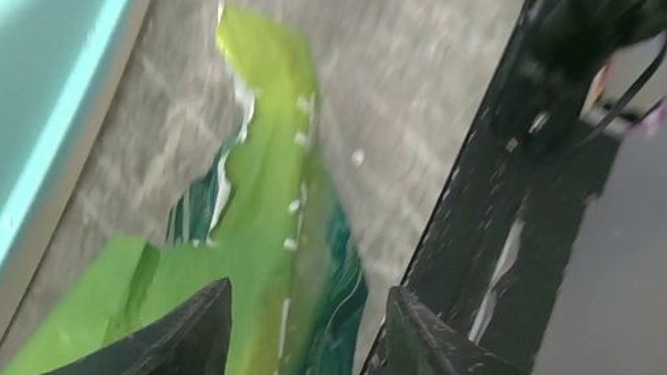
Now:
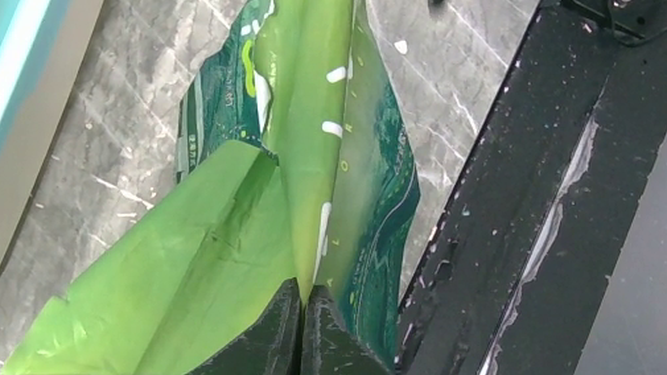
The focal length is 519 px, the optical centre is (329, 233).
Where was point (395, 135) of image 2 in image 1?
[344, 242]
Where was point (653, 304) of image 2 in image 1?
out of view
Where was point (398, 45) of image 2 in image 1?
[356, 154]
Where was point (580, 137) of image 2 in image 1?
[508, 236]
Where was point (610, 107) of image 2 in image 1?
[533, 210]
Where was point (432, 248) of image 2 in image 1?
[383, 333]
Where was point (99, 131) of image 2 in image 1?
[95, 225]
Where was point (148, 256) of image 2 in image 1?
moved
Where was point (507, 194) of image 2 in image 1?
[448, 283]
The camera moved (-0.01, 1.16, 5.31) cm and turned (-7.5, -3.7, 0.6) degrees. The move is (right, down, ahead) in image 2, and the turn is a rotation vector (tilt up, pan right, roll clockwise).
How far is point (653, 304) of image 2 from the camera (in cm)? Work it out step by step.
Same point in image 1: out of view, so can't triangulate
Estimated depth ≈ 33.6 cm
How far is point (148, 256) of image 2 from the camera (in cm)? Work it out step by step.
Same point in image 1: it moved, so can't triangulate
Estimated depth ≈ 17.0 cm
